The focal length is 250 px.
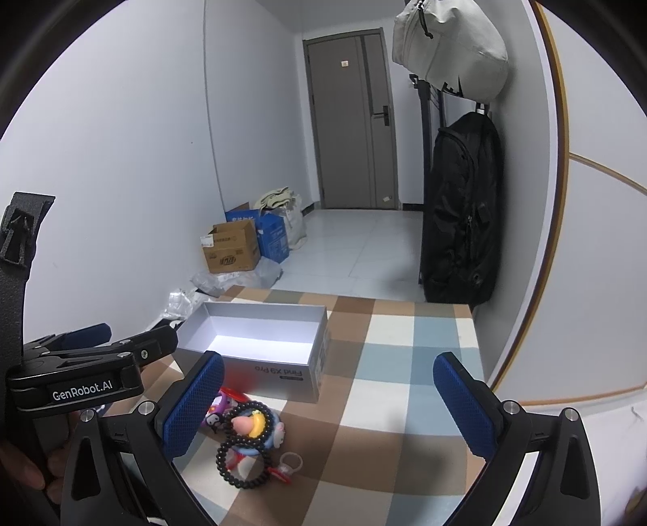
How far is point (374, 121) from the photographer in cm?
202.5

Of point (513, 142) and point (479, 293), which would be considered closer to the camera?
point (513, 142)

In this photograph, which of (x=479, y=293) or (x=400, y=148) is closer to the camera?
(x=479, y=293)

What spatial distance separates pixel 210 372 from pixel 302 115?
2697 mm

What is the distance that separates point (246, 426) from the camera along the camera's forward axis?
0.198 metres

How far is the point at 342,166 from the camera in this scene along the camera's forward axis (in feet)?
7.774

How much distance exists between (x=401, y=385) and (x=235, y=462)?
0.191 metres

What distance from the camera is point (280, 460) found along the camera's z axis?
177 millimetres

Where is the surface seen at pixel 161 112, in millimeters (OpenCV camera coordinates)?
(-799, -799, 771)

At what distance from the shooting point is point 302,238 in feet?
5.944

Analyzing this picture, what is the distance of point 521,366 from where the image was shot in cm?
38.1

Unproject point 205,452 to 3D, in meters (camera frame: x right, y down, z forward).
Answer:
(-0.125, 0.171, 0.184)

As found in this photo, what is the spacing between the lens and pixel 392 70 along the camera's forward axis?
1680 mm

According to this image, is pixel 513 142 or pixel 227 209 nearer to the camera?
pixel 513 142

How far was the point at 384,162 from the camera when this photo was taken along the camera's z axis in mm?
2207

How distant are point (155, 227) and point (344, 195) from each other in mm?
1972

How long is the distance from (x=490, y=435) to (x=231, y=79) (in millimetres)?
1871
